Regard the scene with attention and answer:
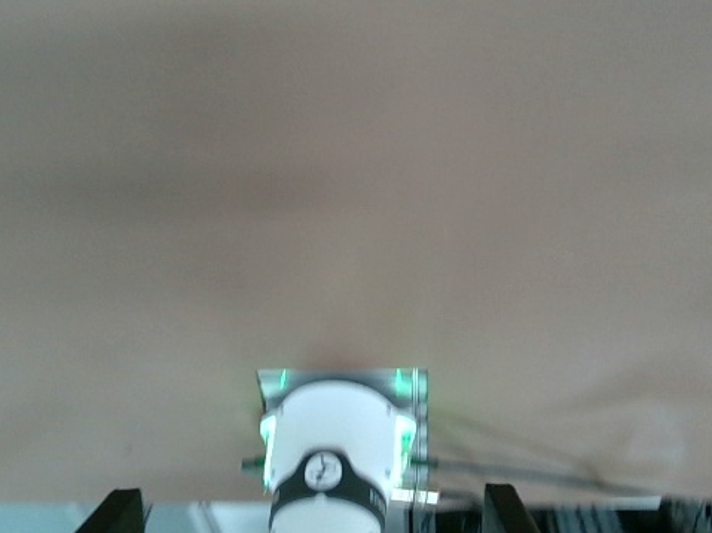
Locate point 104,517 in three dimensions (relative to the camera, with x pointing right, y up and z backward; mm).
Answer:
(-58, -58, -131)

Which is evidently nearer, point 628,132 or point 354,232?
point 628,132

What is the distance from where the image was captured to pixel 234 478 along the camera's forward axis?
31.63 inches

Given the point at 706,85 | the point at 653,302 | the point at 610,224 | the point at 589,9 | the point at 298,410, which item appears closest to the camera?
the point at 589,9

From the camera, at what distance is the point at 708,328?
1.956 ft

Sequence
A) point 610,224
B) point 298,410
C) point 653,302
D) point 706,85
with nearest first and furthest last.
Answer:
point 706,85 < point 610,224 < point 653,302 < point 298,410

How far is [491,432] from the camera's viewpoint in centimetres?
71.5

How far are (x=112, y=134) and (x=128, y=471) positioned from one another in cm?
52.1

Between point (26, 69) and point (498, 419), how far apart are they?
24.01 inches

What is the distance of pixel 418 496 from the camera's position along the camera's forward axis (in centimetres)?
79.3

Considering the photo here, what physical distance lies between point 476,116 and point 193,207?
26.6cm

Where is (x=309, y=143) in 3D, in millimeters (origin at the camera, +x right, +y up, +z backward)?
(-39, 105, -495)

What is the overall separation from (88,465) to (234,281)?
16.71 inches

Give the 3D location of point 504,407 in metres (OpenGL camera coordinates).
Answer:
(0.178, -0.169, -0.687)

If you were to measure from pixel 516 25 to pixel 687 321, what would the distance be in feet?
1.190

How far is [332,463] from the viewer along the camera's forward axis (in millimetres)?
592

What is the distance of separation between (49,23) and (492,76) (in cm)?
34.6

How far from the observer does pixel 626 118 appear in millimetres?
468

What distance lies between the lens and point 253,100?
1.557 feet

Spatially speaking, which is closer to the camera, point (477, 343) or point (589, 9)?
point (589, 9)

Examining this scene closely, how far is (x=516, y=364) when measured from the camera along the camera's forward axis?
642 mm

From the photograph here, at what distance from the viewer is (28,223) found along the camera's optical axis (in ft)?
1.824

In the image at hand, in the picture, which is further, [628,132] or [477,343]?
[477,343]
